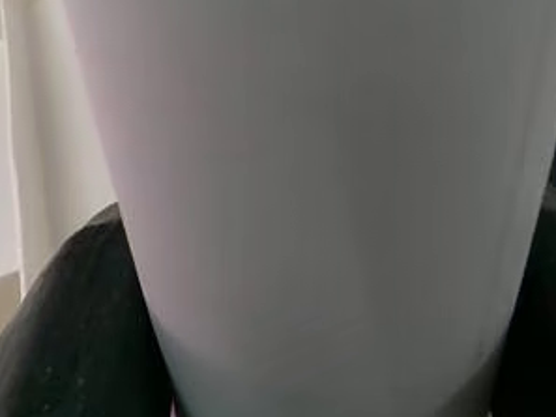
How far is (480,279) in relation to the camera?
0.194 ft

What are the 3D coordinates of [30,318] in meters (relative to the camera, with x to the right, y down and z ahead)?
(-0.021, 0.009, 0.066)

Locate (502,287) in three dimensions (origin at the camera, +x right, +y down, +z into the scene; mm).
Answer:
(18, 6, 62)

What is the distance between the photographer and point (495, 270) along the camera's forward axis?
0.060m

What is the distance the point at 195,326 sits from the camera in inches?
2.44

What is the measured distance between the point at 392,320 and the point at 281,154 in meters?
0.016

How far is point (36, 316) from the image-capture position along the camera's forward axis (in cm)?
6.6

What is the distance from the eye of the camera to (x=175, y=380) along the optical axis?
7.1cm

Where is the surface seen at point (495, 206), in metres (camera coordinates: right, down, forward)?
(0.016, 0.000, 0.055)

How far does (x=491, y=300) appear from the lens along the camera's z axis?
6.2 centimetres

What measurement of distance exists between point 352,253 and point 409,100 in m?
0.011

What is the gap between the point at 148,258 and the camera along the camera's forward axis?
0.061 m

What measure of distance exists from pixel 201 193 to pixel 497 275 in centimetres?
2.4

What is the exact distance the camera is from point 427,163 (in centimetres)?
5.2

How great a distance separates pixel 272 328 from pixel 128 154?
0.056 feet

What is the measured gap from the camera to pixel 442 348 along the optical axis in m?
0.062
